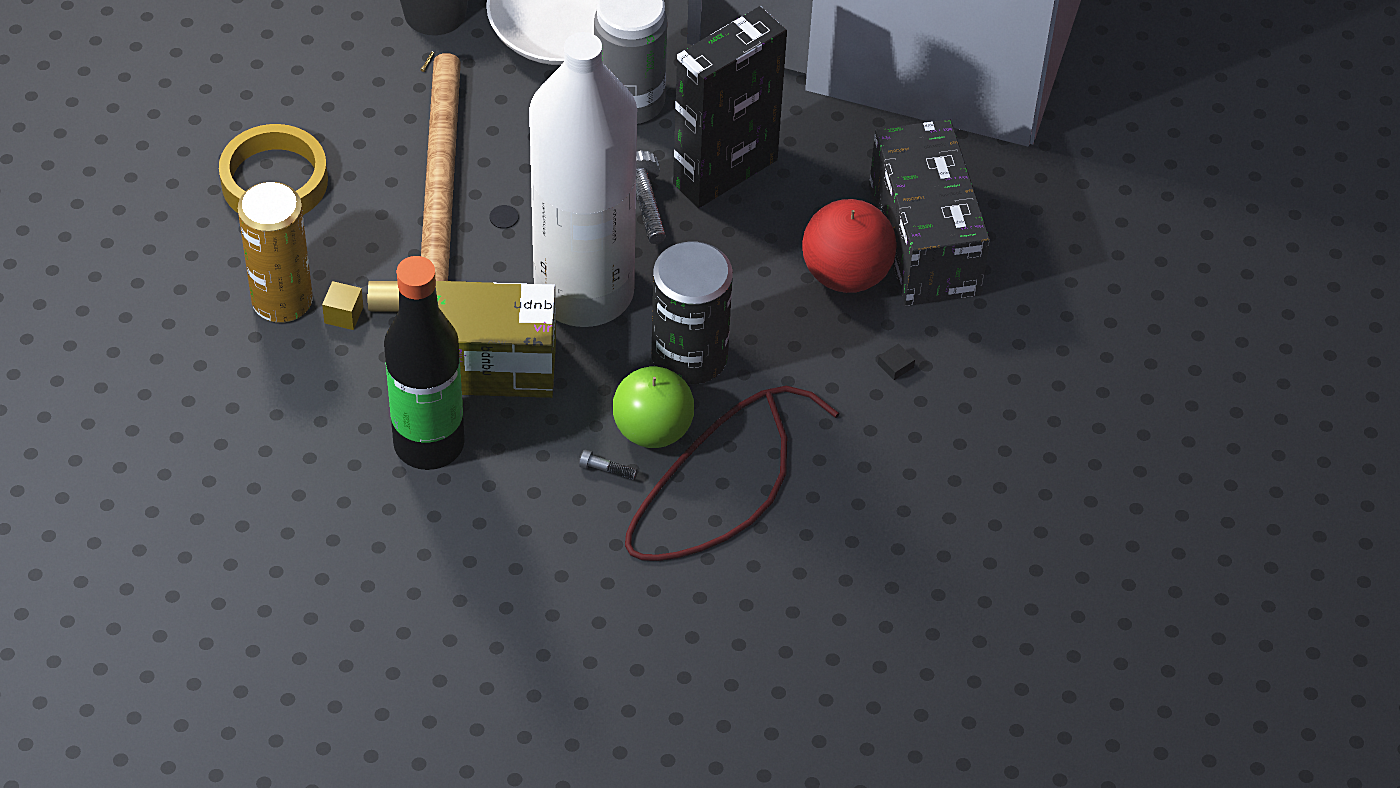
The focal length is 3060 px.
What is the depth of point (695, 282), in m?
2.533
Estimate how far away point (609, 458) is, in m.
2.575
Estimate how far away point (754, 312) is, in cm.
267.0
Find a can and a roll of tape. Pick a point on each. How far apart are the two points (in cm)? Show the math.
Can: at (691, 311), depth ≈ 253.3 cm
Roll of tape: at (274, 141), depth ≈ 275.5 cm
Difference across the image ≈ 40.8 cm
Depth difference = 275.5 - 253.3 = 22.2 cm
Total distance = sqrt(difference across the image^2 + depth difference^2) = sqrt(40.8^2 + 22.2^2) = 46.4 cm
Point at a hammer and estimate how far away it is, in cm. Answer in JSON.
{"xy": [435, 181], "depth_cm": 271.4}
